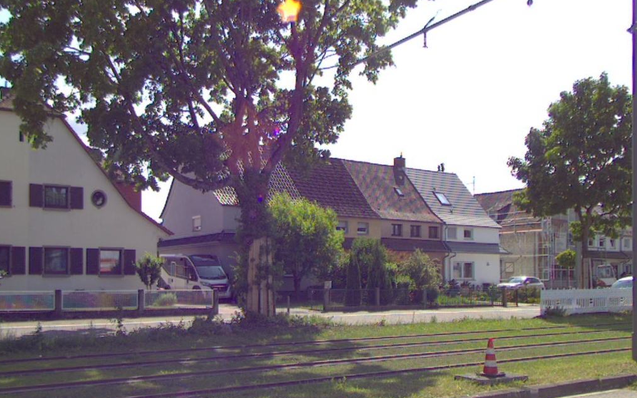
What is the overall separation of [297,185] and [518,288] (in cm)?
1579

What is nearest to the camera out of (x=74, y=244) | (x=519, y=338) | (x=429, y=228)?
(x=519, y=338)

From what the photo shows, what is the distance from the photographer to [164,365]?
987 centimetres

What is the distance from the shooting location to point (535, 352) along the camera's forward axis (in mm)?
12220

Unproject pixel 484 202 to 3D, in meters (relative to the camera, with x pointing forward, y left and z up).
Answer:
(62.70, -15.92, -0.48)

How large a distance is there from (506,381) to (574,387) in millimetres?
1142

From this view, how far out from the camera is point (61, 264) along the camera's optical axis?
2745 cm

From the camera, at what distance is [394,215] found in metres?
46.1

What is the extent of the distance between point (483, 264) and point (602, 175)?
2599 centimetres

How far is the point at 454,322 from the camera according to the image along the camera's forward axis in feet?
63.9

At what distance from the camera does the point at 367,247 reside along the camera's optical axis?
1360 inches

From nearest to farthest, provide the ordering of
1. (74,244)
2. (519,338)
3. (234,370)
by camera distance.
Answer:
(234,370) → (519,338) → (74,244)

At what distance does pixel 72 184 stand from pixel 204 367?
68.2 ft

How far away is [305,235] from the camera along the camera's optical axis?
116ft

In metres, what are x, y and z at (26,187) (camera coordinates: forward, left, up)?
(26.47, 13.08, 0.55)

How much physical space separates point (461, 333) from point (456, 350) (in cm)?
344

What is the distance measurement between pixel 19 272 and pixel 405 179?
3303 centimetres

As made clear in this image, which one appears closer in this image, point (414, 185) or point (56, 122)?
point (56, 122)

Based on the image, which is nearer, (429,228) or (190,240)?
(190,240)

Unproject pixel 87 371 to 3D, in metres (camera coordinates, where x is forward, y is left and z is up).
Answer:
(9.05, 3.58, -2.55)

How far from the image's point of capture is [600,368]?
32.4 ft

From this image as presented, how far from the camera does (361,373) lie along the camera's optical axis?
30.7ft

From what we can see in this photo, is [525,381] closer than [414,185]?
Yes
